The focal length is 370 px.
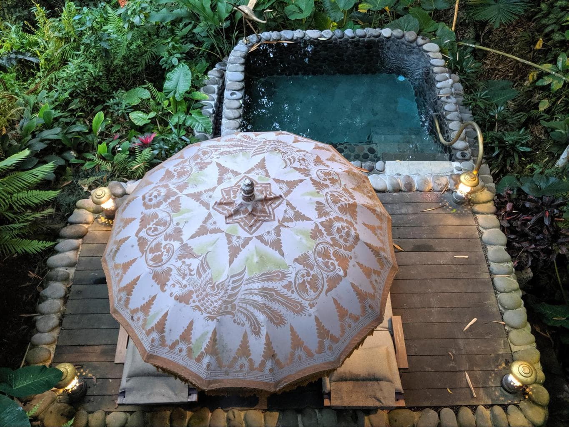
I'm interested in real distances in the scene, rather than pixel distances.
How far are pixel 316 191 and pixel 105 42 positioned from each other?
4.86 metres

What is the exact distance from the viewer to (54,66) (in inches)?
242

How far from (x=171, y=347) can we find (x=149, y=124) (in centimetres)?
435

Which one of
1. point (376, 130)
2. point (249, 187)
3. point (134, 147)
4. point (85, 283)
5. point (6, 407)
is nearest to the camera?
point (249, 187)

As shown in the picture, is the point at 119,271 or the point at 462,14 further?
the point at 462,14

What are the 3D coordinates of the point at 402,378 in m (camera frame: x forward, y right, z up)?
(3.80, 1.22, -1.70)

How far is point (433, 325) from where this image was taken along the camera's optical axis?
4051 millimetres

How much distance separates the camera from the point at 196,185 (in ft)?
8.90

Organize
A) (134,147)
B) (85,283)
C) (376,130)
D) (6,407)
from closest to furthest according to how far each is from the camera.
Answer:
(6,407), (85,283), (134,147), (376,130)

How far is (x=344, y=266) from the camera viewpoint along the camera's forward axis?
2.54m

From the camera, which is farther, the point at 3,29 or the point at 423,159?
the point at 3,29

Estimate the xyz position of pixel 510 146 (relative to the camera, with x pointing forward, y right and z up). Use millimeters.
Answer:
(5902, 3618, 1080)

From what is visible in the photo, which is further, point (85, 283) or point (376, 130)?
point (376, 130)

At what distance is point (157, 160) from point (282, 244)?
3.63 metres

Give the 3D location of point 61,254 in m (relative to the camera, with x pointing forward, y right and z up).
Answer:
(4.36, -2.64, -0.48)

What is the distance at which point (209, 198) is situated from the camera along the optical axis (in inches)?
102

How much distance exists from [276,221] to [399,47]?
5666 millimetres

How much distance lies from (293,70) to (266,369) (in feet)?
19.9

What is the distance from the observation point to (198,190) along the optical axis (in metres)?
2.67

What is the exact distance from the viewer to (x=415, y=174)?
16.7 feet

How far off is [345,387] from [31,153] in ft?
16.2

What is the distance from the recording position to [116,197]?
4723mm

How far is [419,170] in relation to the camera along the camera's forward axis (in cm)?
513
